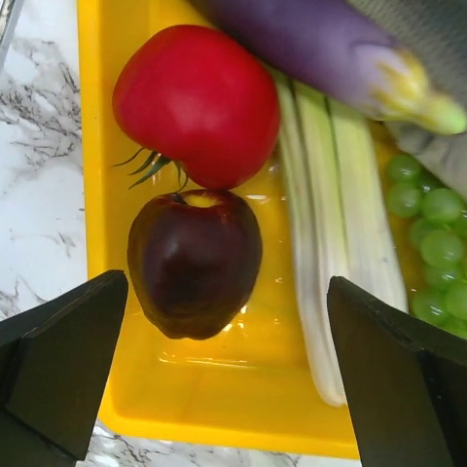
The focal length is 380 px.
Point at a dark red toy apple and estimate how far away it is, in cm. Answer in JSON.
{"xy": [195, 240], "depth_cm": 17.5}
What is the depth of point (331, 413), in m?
0.21
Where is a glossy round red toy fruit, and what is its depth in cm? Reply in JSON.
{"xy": [195, 99], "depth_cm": 16.1}
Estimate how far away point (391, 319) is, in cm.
9.7
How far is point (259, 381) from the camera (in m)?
0.24
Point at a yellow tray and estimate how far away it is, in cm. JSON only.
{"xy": [238, 388], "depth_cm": 23.5}
